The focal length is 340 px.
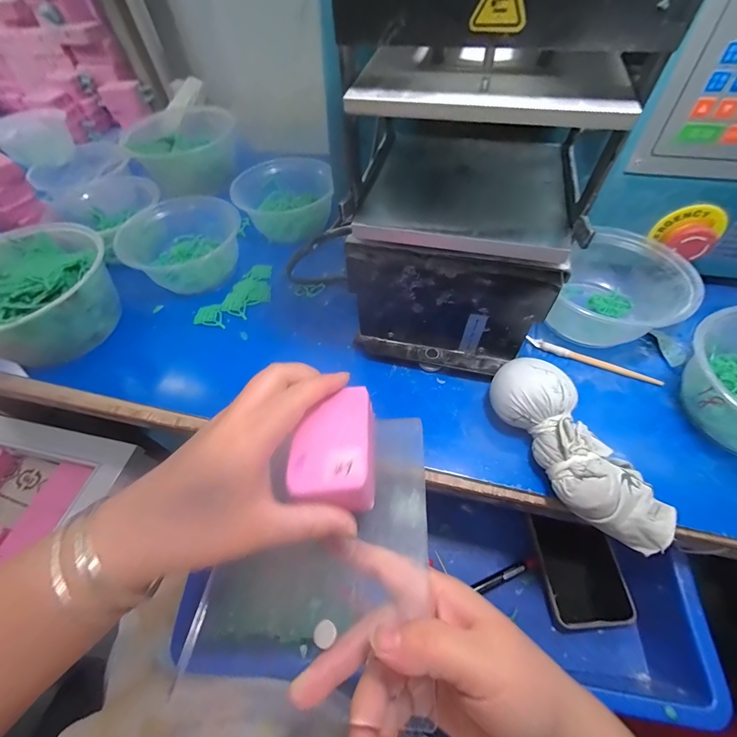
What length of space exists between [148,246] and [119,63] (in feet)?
1.843

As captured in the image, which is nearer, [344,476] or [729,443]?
[344,476]

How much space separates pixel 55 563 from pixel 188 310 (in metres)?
0.290

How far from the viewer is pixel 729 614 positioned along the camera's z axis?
0.758 metres

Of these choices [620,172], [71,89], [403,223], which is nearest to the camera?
[403,223]

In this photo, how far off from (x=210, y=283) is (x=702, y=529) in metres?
0.514

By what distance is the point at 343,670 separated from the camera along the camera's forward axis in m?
0.174

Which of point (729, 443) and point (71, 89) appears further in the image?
point (71, 89)

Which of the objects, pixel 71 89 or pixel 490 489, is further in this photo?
pixel 71 89

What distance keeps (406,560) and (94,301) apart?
0.384 metres

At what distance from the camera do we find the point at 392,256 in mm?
255

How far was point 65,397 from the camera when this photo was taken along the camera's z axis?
1.132ft

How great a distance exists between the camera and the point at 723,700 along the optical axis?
237mm

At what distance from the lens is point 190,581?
0.258m

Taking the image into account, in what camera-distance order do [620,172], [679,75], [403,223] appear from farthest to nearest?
[620,172]
[679,75]
[403,223]

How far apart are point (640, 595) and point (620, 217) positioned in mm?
365

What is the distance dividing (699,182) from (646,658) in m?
0.427

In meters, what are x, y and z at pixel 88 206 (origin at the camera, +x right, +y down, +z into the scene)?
(-0.377, -0.218, 0.458)

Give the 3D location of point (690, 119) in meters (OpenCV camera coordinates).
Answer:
(0.259, -0.200, 0.273)

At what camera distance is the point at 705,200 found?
1.023ft

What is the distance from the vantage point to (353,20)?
15.0 cm

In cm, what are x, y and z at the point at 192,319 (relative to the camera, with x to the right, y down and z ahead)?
(-20.0, -5.6, 38.7)

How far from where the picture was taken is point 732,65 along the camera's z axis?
24.9 centimetres
